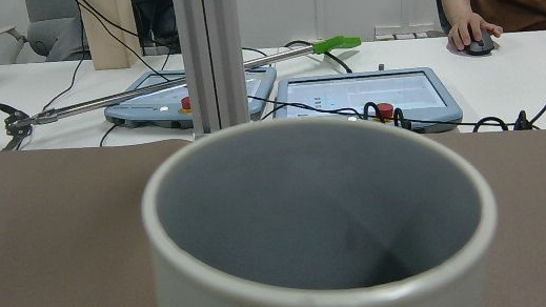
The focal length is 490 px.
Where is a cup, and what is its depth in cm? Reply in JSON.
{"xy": [325, 229], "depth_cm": 16.1}
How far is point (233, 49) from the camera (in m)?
0.515
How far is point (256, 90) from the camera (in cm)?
92.1
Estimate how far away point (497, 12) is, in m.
1.536
